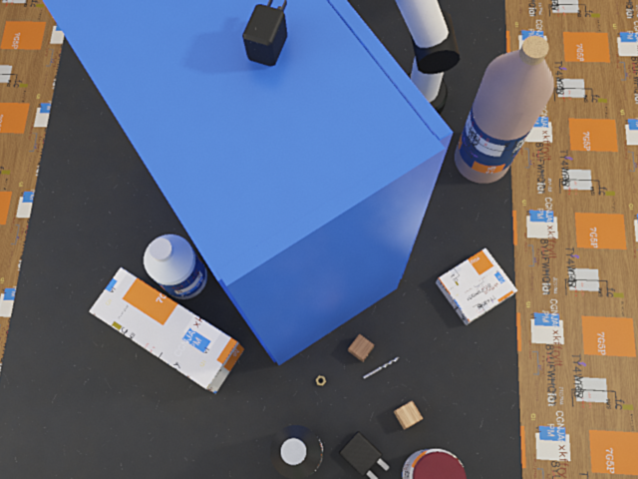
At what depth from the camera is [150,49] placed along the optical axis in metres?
0.603

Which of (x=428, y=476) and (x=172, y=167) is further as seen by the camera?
(x=428, y=476)

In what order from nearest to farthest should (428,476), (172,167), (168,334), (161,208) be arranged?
(172,167) → (428,476) → (168,334) → (161,208)

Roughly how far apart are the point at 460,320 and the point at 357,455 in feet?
0.814

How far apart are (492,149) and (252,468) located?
565 millimetres

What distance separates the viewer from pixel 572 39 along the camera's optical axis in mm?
2212

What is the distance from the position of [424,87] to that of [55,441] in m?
0.760

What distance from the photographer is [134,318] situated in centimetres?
95.9

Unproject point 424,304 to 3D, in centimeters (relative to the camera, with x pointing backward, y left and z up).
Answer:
(-102.7, -15.8, -9.8)

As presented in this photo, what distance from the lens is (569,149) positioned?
209.6 centimetres

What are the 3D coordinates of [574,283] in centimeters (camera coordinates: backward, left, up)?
(-196.9, -73.2, -12.7)

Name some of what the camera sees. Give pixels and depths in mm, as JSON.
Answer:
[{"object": "plug", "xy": [362, 455], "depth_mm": 949}, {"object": "box", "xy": [476, 286], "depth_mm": 1004}, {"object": "bottle", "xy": [504, 111], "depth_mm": 868}, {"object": "block", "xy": [408, 415], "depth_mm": 952}]

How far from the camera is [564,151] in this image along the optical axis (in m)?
2.095

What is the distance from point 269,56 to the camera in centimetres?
57.5

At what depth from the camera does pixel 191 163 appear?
0.568 meters

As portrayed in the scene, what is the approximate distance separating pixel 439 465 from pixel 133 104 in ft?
1.841

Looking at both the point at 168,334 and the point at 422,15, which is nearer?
the point at 422,15

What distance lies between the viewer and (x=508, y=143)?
3.102ft
